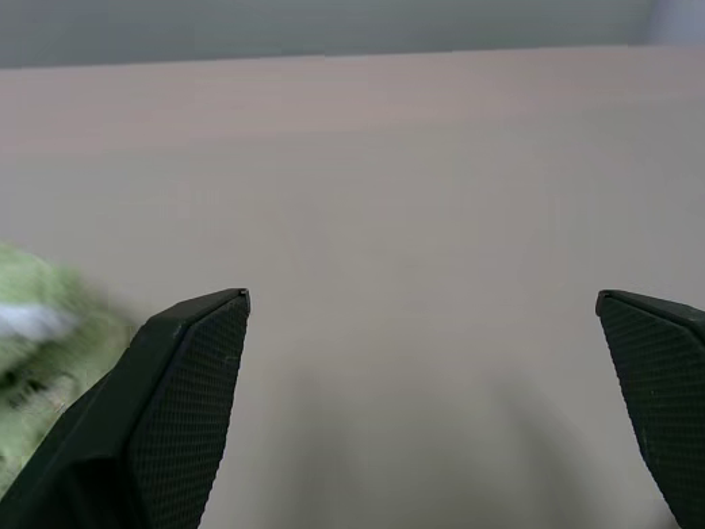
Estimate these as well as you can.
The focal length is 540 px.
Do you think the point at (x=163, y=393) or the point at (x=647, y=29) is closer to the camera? The point at (x=163, y=393).
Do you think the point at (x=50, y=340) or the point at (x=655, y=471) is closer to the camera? The point at (x=655, y=471).
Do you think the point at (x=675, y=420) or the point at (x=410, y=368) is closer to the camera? The point at (x=675, y=420).
